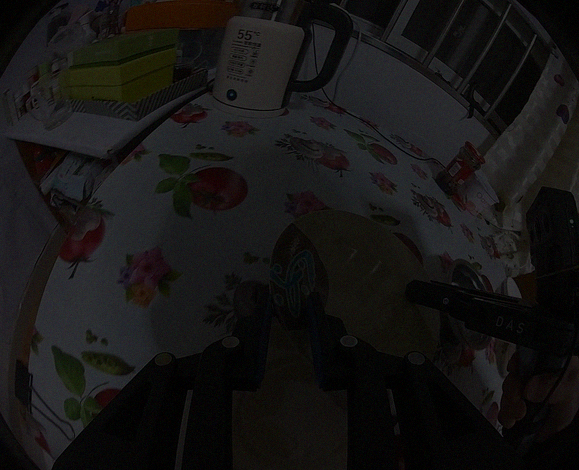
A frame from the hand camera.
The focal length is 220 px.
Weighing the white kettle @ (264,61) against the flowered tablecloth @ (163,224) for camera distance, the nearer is the flowered tablecloth.
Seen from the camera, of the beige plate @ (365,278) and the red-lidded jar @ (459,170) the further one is the red-lidded jar.
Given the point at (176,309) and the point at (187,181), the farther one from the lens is the point at (187,181).
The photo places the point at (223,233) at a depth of 20.5 centimeters.
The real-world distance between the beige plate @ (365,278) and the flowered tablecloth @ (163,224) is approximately 18.7 centimeters.
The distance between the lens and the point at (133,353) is 12.6 centimeters.
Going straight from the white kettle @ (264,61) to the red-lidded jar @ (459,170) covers 44.7 centimeters.
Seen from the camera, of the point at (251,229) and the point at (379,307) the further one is the point at (251,229).
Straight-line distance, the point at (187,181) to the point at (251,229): 9.4 centimeters.
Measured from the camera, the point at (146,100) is 25.3 centimeters away.
